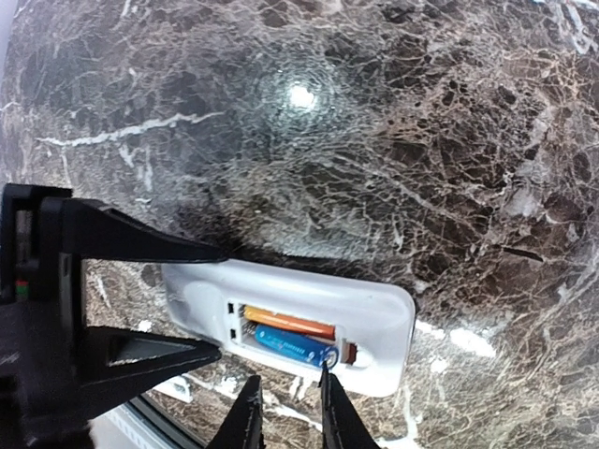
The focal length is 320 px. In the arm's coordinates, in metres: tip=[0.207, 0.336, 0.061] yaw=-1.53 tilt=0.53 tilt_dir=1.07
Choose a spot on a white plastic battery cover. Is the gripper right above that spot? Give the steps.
White plastic battery cover: at (371, 313)
Going straight down, the gripper lands at: (325, 346)
Offset right in the picture ≈ 0.017 m
Offset up in the picture ≈ 0.016 m
Picture right, in the arm's axes = (cos(yaw), sin(yaw)) = (cos(-1.53), sin(-1.53)) = (0.041, -0.999)
Picture up, in the arm's axes = (-sin(yaw), cos(yaw)) = (0.999, 0.041)
Move = offset right × picture right + offset up × picture up = 0.017 × (0.041, -0.999) + 0.016 × (0.999, 0.041) = (0.017, -0.016) m
Target = tip + move = (0.207, 0.336) + (0.017, -0.016) = (0.224, 0.320) m
Distance to move = √(0.017² + (-0.016)²) = 0.023 m
Lined up (within 0.02 m)? 0.023 ≥ 0.02, so no
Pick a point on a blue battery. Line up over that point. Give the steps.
Blue battery: at (296, 346)
Going straight down, the gripper lands at: (325, 346)
Offset right in the picture ≈ -0.012 m
Offset up in the picture ≈ -0.004 m
Picture right, in the arm's axes = (cos(yaw), sin(yaw)) = (cos(-1.53), sin(-1.53)) = (0.041, -0.999)
Picture up, in the arm's axes = (-sin(yaw), cos(yaw)) = (0.999, 0.041)
Move = offset right × picture right + offset up × picture up = -0.012 × (0.041, -0.999) + (-0.004) × (0.999, 0.041) = (-0.004, 0.012) m
Target = tip + move = (0.207, 0.336) + (-0.004, 0.012) = (0.203, 0.348) m
Distance to move = √((-0.004)² + 0.012²) = 0.013 m
Lined up already (within 0.02 m)? 0.013 < 0.02, so yes
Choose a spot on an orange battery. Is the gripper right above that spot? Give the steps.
Orange battery: at (253, 313)
Going straight down, the gripper lands at: (325, 346)
Offset right in the picture ≈ -0.035 m
Offset up in the picture ≈ 0.005 m
Picture right, in the arm's axes = (cos(yaw), sin(yaw)) = (cos(-1.53), sin(-1.53)) = (0.041, -0.999)
Picture up, in the arm's axes = (-sin(yaw), cos(yaw)) = (0.999, 0.041)
Move = offset right × picture right + offset up × picture up = -0.035 × (0.041, -0.999) + 0.005 × (0.999, 0.041) = (0.004, 0.035) m
Target = tip + move = (0.207, 0.336) + (0.004, 0.035) = (0.211, 0.371) m
Distance to move = √(0.004² + 0.035²) = 0.035 m
Lined up (within 0.02 m)? 0.035 ≥ 0.02, so no
